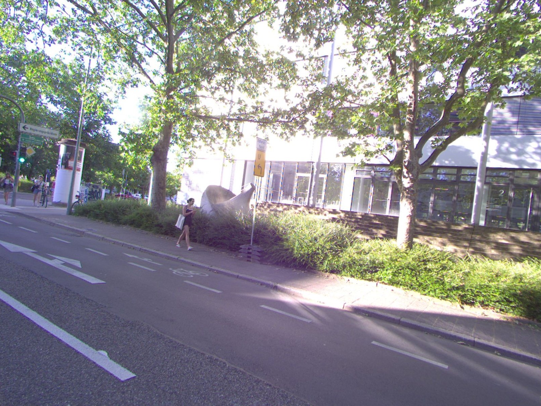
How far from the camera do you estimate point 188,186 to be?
31.3m

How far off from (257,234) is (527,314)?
22.4 feet

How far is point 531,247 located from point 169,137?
14.8 metres

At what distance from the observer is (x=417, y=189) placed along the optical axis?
8261mm

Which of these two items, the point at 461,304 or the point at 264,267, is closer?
the point at 461,304

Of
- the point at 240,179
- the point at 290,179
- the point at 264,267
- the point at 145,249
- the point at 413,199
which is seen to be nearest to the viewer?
the point at 413,199

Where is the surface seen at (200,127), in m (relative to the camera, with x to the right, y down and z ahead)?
(-3.22, -3.37, 15.64)

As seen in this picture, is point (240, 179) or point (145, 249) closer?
point (145, 249)

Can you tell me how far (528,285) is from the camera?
669 cm

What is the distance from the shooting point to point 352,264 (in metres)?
8.46

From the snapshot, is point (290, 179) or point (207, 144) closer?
point (207, 144)

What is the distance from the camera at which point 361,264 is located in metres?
8.37

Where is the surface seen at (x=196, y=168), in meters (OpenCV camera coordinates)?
(-6.68, -2.98, 30.73)

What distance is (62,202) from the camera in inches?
844

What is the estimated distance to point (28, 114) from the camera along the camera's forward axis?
116 ft

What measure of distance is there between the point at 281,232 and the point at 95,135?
4255 centimetres

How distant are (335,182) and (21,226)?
82.6ft

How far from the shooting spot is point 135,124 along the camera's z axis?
19.3 meters

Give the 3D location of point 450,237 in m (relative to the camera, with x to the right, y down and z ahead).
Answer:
(7.61, 1.39, 13.84)

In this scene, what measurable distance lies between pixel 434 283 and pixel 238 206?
739 centimetres

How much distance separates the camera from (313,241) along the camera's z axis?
366 inches

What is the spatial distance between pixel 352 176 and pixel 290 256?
608 inches

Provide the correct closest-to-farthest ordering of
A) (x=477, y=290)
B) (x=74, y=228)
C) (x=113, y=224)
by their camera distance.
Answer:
(x=477, y=290) → (x=74, y=228) → (x=113, y=224)
